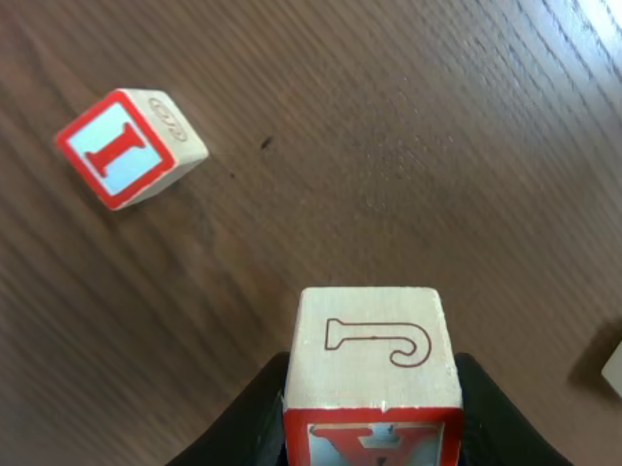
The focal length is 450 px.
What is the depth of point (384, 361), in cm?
7.9
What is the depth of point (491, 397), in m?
0.07
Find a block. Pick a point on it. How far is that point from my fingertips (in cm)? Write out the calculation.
Where the fingertips would meet: at (366, 376), depth ≈ 9.5 cm
Block: at (374, 412), depth ≈ 7.1 cm
Ahead = object depth - fingertip depth = 7.1 - 9.5 = -2.4 cm
Right of the fingertips ≈ 0.2 cm
Down from the fingertips ≈ -0.3 cm
Straight-line distance = sqrt(ahead^2 + right^2 + down^2) = sqrt((-2.4)^2 + 0.2^2 + (-0.3)^2) = 2.4 cm
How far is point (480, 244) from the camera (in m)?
0.18
